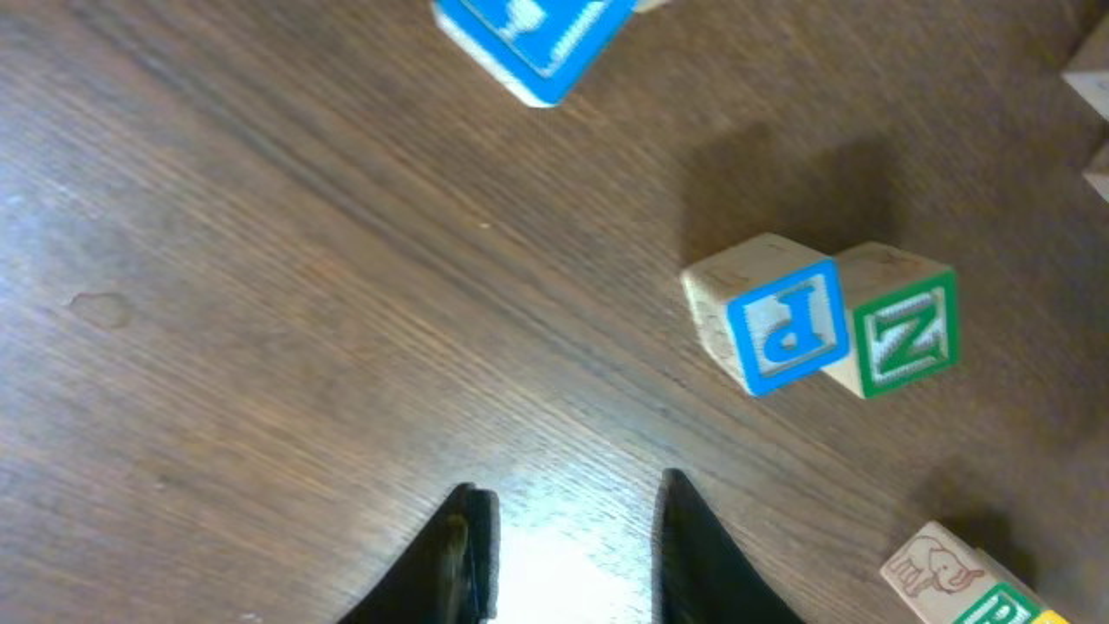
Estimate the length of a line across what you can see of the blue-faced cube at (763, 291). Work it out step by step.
Physical span ≈ 4.1 cm
Edges: (742, 243), (800, 376)
Span in pixels = √((800 - 742)² + (376 - 243)²) = 145 px
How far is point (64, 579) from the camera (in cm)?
16.8
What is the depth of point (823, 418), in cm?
19.3
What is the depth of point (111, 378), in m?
0.15
